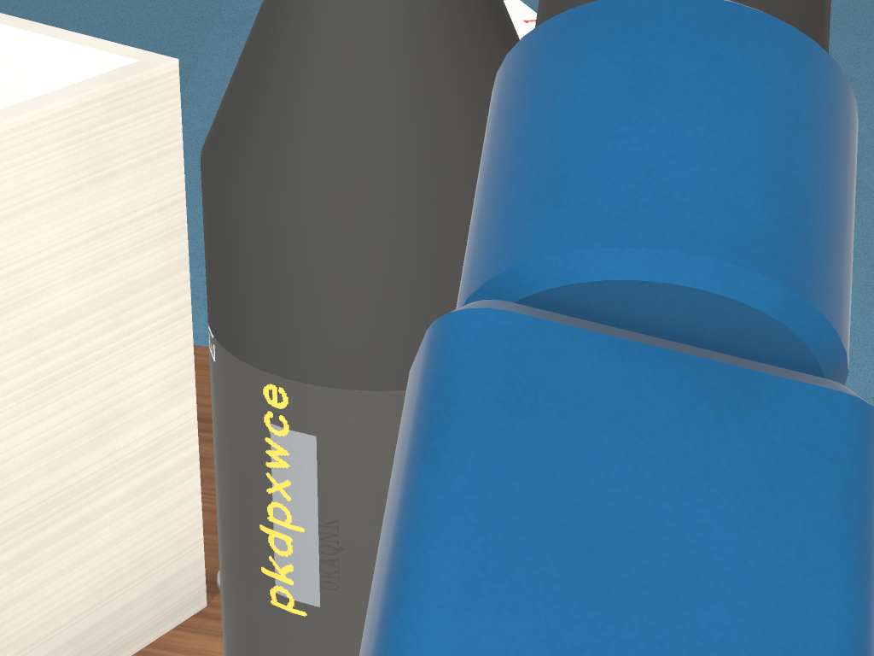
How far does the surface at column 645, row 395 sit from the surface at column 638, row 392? ~0.1 centimeters.
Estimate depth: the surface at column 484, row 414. ~24.7 centimeters.
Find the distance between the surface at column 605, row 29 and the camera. ~27.4 centimeters.
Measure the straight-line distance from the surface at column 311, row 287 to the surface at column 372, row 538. ~5.7 centimeters.
